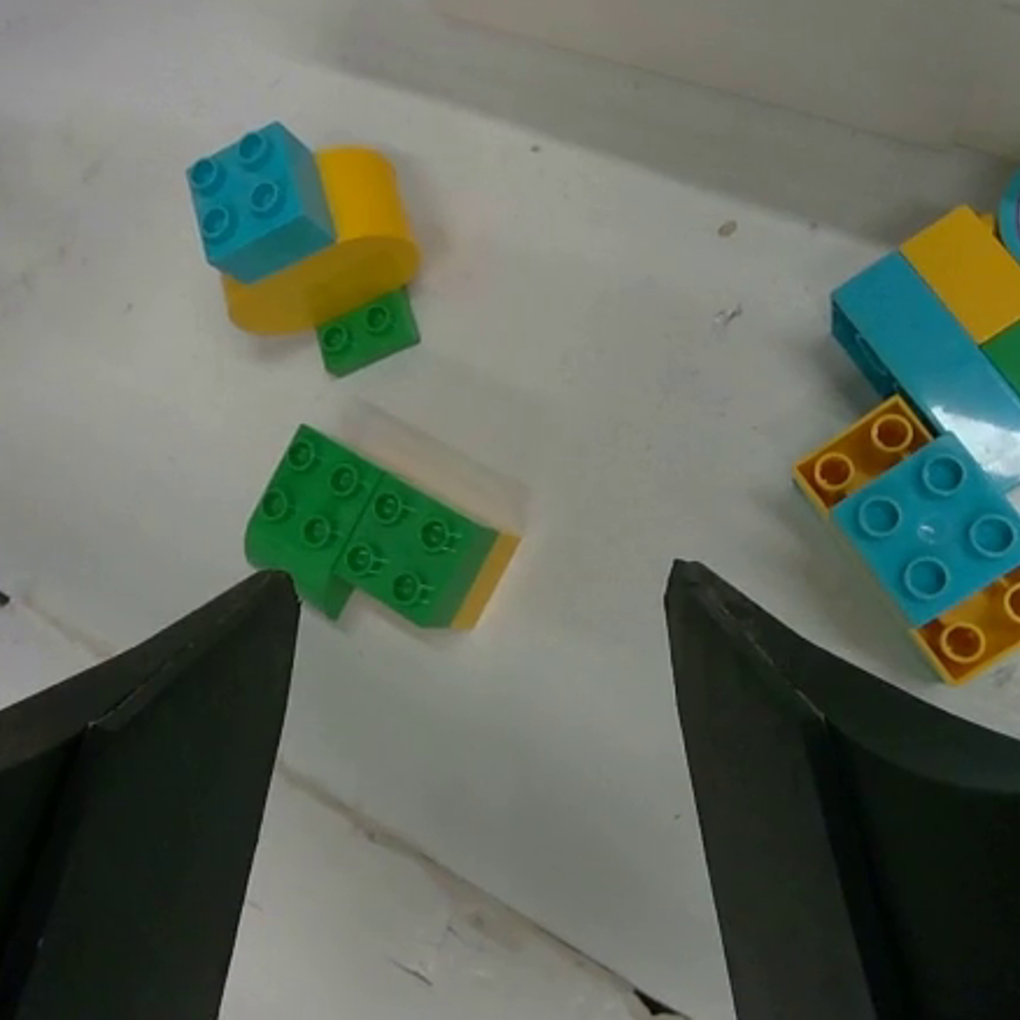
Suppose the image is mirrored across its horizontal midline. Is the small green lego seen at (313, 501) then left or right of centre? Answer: left
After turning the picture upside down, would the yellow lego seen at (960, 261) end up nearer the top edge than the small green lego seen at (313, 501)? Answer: no
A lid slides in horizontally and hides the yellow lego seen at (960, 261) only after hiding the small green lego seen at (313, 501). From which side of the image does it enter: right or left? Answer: left
